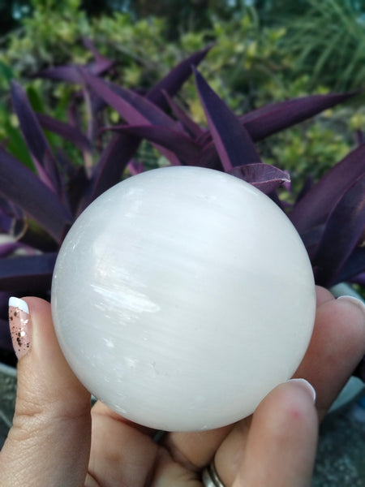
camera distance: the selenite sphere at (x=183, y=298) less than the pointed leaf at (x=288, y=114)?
yes
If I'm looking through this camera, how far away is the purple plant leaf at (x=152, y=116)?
Roughly 295 millimeters.
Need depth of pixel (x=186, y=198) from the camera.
About 204 millimeters.
